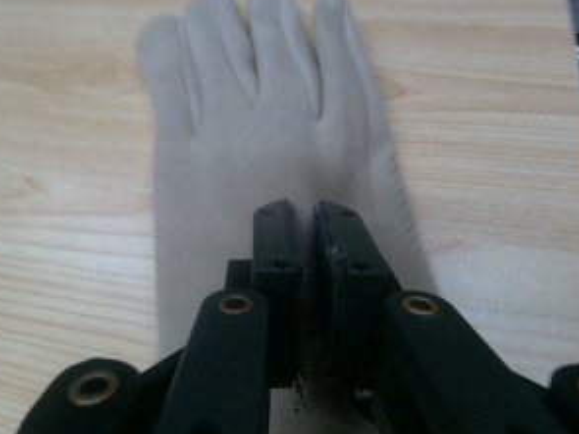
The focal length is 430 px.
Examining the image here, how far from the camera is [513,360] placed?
0.116 m

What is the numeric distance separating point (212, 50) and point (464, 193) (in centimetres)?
11.4

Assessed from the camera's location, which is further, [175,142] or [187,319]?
[175,142]

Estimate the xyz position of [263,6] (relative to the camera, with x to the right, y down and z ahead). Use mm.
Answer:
(-11, -92, 186)

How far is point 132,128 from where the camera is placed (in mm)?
163

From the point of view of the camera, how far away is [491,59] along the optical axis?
17.1 cm

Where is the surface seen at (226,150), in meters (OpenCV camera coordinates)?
(-0.022, -0.023, 0.149)

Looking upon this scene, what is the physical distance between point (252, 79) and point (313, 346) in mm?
115

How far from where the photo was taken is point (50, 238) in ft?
0.460

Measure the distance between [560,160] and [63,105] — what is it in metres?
0.188

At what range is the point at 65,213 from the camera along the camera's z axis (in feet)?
0.476

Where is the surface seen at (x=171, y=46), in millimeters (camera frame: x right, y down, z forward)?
(-51, -74, 182)

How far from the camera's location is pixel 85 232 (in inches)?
5.54

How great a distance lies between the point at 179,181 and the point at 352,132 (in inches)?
2.33

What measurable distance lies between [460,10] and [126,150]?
0.151 metres

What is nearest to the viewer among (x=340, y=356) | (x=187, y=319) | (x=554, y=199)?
(x=340, y=356)

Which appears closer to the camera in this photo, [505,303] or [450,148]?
[505,303]

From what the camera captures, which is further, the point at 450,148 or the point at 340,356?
the point at 450,148

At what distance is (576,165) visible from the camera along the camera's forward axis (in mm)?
145

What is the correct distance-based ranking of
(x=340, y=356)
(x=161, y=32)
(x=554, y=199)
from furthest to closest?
(x=161, y=32)
(x=554, y=199)
(x=340, y=356)

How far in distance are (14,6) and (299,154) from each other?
0.611 feet

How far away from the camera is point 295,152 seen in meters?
0.141

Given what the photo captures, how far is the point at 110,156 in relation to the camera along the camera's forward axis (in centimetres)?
15.7
